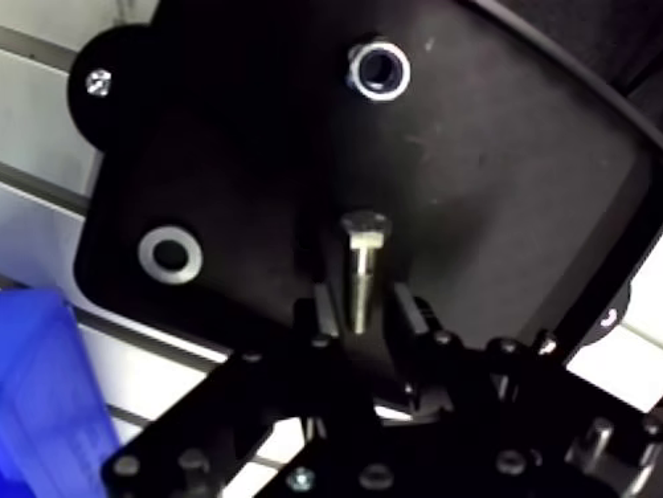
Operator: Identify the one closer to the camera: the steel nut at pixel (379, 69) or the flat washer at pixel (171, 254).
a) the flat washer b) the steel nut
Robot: b)
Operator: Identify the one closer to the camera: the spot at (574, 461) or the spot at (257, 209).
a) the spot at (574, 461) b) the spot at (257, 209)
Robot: a)
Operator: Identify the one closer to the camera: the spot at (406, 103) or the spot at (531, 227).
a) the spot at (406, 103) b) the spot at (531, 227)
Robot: a)
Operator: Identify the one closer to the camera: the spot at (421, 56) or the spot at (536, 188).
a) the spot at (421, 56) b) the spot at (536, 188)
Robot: a)
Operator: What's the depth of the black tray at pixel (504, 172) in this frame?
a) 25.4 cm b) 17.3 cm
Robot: b)
